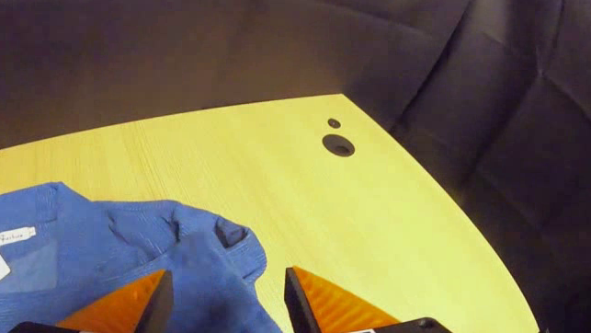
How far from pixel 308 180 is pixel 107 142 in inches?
11.62

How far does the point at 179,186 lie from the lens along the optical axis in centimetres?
33.7

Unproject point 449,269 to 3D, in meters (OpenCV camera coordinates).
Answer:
(0.243, 0.167, 0.377)

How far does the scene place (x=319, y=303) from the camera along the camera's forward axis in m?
0.113

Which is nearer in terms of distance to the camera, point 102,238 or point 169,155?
point 102,238

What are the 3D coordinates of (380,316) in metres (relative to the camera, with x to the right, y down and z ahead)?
(0.037, 0.065, 0.099)

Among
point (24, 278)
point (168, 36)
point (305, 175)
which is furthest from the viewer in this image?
point (305, 175)

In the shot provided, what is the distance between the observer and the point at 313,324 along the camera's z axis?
96mm

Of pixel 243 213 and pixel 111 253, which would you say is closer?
pixel 111 253

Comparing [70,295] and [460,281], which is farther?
[460,281]

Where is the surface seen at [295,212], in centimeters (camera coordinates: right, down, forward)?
(0.1, 6.6, 36.8)

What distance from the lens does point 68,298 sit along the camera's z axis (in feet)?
0.619

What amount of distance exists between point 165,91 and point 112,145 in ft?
0.381

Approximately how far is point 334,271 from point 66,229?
30.3cm

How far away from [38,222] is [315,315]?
0.310 meters

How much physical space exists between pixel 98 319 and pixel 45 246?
230 mm

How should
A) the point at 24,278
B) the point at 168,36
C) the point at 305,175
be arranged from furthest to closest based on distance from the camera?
the point at 305,175 → the point at 168,36 → the point at 24,278

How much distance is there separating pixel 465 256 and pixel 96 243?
524 mm

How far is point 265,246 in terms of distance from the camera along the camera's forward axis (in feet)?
1.034

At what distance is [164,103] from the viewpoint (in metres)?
0.390

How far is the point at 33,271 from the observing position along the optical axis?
0.188 meters

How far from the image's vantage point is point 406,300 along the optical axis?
0.313m

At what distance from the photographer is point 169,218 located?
288mm
